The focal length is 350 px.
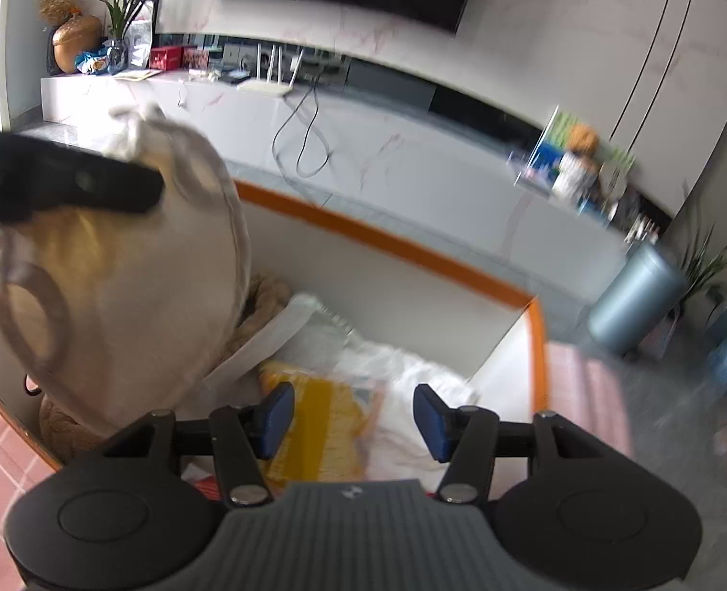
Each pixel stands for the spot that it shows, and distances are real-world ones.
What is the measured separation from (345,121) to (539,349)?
3.651ft

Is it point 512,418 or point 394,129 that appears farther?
point 394,129

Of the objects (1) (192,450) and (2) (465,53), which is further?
(2) (465,53)

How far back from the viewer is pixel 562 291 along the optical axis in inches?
49.57

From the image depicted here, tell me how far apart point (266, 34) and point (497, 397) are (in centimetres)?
157.5

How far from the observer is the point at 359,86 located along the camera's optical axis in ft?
4.085

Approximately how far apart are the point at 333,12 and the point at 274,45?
0.915ft

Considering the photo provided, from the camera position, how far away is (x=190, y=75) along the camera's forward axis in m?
1.185

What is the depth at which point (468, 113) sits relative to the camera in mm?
1213

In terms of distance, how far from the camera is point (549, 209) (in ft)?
3.568

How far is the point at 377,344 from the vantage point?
26.8cm

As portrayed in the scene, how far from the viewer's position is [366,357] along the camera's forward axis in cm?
25.6

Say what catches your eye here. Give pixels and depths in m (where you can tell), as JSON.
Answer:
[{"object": "white cloth", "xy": [409, 371]}, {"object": "box", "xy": [390, 244], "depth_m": 0.222}, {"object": "cloth bag", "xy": [136, 289]}]

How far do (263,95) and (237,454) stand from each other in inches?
51.66

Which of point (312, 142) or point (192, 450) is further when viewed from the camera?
point (312, 142)

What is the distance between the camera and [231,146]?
126.0 centimetres

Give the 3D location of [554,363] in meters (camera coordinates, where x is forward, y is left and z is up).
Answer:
(0.350, -0.210, -0.074)

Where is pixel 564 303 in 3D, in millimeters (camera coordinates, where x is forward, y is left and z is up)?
(1216, -770, -26)
